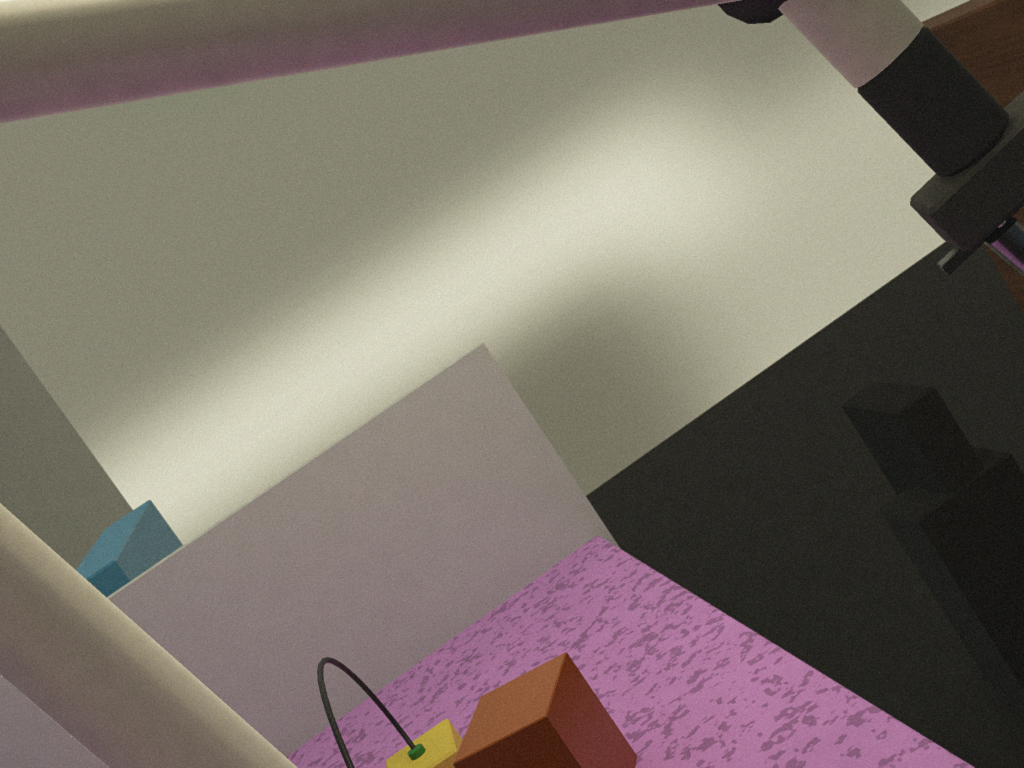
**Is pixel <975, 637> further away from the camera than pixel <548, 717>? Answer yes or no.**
yes

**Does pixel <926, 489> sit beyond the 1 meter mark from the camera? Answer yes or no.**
yes

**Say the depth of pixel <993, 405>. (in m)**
approx. 3.614 meters

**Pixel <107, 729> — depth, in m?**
approx. 0.468 meters

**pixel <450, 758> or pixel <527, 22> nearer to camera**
pixel <527, 22>

